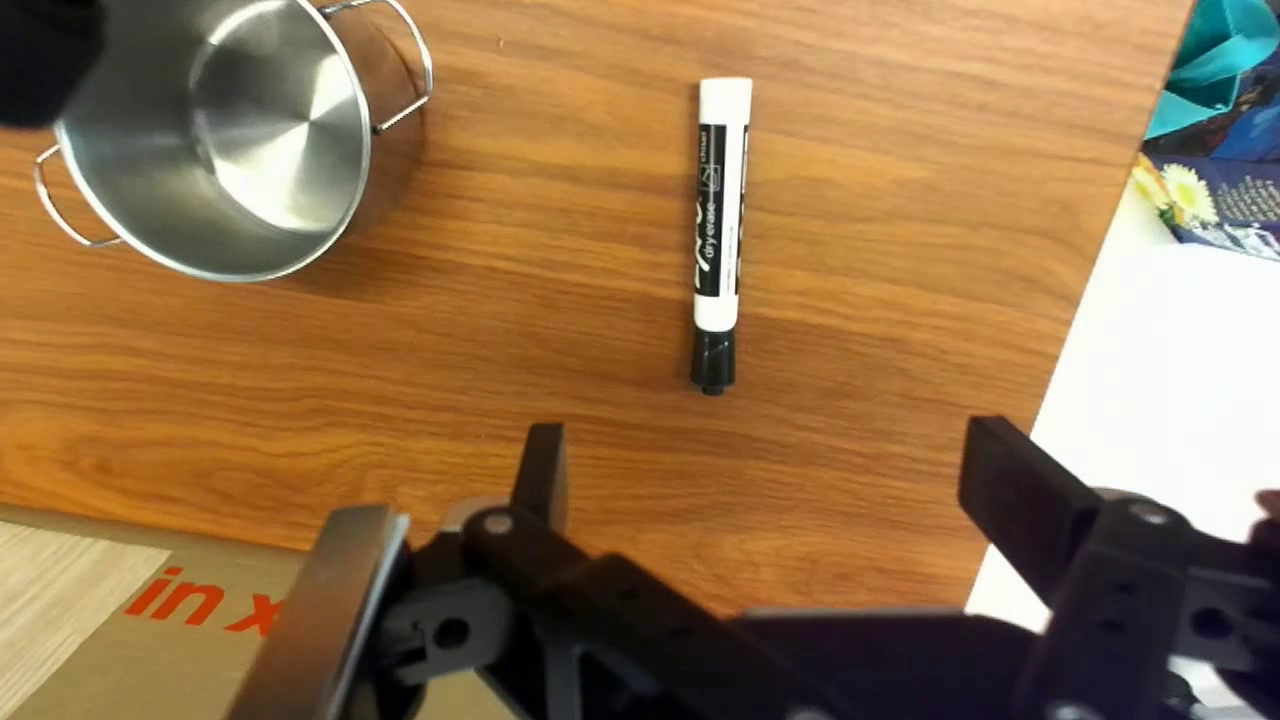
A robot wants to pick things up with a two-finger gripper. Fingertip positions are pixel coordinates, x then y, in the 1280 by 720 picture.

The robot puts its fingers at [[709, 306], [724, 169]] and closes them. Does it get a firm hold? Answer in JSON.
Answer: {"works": false, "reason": "too_narrow"}

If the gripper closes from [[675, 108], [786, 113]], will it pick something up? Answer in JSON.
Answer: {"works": false, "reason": "off_balance"}

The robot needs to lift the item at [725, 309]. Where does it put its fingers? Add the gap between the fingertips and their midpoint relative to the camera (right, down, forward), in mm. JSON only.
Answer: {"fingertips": [[668, 243], [765, 246]], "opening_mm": 39, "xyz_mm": [30, -47, 294]}

